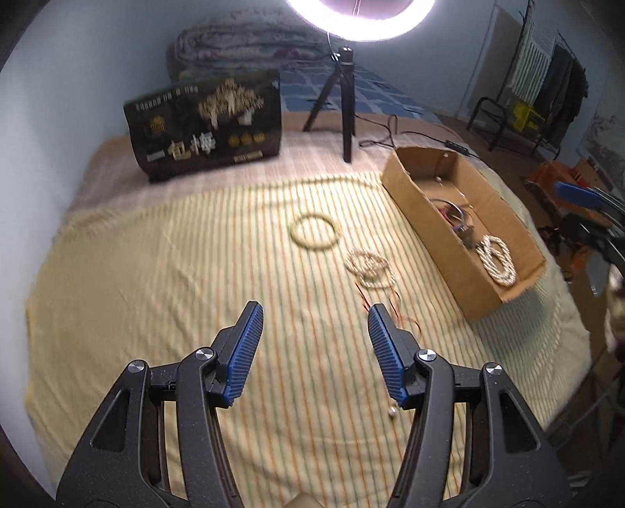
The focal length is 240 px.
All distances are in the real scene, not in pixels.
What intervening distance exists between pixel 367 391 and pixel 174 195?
1.150ft

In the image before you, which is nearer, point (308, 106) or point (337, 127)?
point (337, 127)

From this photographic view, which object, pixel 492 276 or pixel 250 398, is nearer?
pixel 250 398

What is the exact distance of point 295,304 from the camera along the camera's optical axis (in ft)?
0.775

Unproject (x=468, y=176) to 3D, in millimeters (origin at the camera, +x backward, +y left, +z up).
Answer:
(-353, -277, 125)

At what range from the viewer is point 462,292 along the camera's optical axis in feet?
0.779

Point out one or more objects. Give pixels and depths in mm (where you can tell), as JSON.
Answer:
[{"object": "coiled bracelet", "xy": [369, 268]}, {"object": "black bag", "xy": [205, 123], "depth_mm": 296}, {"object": "cardboard box", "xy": [426, 223], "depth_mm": 276}, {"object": "bead ring", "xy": [313, 233]}]

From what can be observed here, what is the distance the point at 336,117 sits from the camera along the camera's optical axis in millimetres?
510

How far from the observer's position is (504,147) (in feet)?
5.061

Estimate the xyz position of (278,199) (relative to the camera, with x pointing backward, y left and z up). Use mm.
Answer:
(-318, 46, 64)

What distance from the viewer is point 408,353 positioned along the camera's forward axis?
0.077 metres

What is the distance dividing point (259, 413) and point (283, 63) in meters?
1.182

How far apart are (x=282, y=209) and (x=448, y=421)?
0.290 meters

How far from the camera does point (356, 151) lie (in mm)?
427

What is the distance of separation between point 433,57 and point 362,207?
1.894 metres

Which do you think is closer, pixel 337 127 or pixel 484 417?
pixel 484 417

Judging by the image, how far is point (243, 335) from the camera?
89 millimetres

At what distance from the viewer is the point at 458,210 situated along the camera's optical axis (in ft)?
1.005
